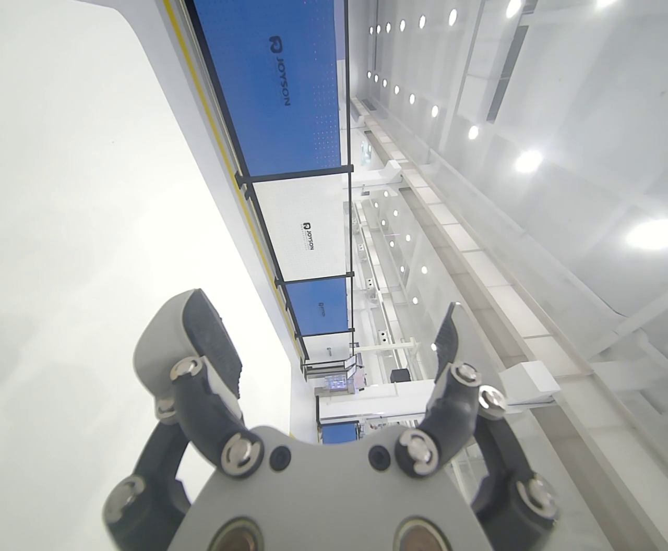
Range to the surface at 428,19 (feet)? 13 feet
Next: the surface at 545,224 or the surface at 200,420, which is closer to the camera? the surface at 200,420
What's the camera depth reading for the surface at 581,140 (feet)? 8 feet
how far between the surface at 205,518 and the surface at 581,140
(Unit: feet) 13 feet
